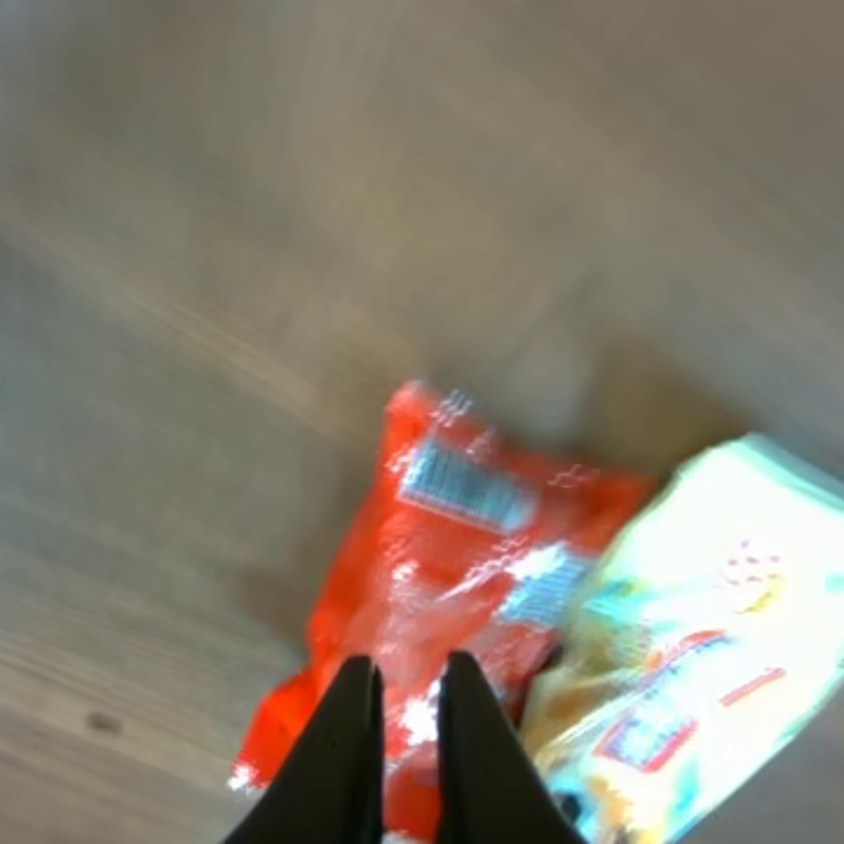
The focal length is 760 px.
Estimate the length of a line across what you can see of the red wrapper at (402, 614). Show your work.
Physical span ≈ 8.2 cm
Opposite edges: (327, 582), (533, 672)
Apparent span = √((533 − 327)² + (672 − 582)²) = 225 px
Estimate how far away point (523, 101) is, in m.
0.241
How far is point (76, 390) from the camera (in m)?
0.241
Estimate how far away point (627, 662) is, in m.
0.284
